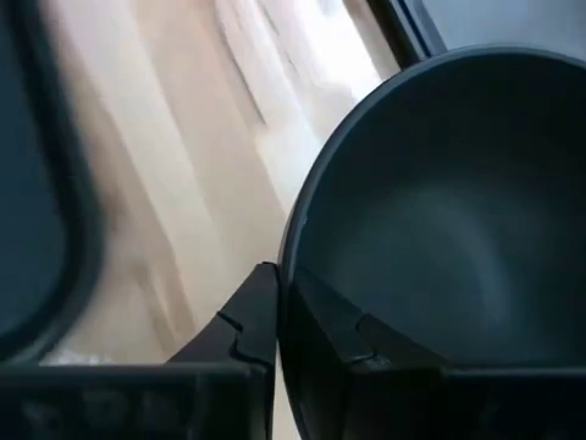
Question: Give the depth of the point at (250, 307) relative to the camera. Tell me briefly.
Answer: Somewhere near 7.8cm.

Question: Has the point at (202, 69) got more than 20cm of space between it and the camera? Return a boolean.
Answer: true

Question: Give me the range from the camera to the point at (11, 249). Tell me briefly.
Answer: Its depth is about 18.9cm.

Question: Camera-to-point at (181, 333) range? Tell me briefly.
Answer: 21.3cm or so.

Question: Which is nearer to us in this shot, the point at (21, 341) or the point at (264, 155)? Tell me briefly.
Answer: Looks like the point at (21, 341).

